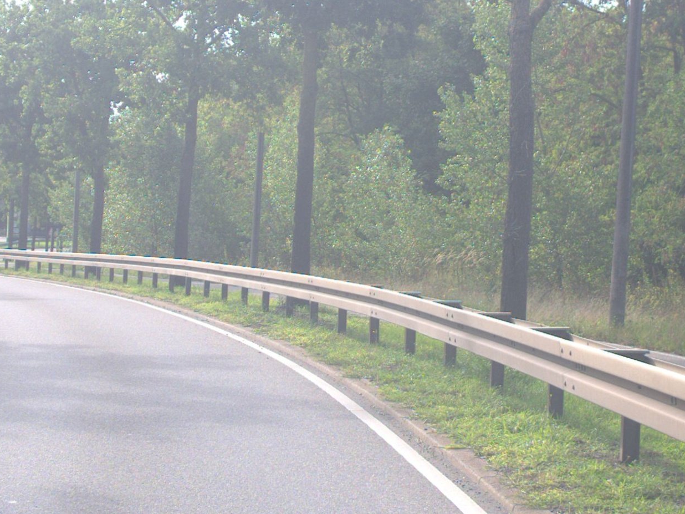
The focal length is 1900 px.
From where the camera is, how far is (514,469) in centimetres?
1098

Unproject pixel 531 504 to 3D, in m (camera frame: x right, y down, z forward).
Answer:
(0.97, 1.26, 9.77)

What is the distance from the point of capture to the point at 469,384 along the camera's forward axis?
51.9 ft

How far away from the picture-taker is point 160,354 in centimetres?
2086

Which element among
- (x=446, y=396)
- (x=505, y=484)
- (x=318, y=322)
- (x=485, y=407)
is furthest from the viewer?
(x=318, y=322)

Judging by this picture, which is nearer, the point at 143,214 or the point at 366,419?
the point at 366,419

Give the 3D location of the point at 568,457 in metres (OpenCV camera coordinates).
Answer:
(1.33, 1.17, 11.20)

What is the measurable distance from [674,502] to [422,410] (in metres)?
4.73

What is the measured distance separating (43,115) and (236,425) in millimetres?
50582

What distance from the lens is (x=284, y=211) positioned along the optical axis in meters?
59.3

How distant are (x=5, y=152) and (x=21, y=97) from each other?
12.2 m

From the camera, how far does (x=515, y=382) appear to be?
15.1 m

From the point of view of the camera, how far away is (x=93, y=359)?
20097 mm

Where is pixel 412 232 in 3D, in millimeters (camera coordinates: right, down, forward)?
(1820, -639, 49857)

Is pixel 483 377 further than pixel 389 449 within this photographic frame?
Yes

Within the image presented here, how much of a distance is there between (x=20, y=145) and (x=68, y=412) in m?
48.4

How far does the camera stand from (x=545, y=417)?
13.3 m

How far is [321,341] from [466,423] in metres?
8.56

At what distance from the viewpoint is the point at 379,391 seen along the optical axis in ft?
52.4

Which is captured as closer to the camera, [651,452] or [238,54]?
[651,452]

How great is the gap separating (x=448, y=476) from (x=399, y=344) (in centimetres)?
971

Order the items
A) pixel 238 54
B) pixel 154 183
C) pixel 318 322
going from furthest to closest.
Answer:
pixel 154 183 > pixel 238 54 > pixel 318 322

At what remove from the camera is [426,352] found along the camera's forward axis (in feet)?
62.2
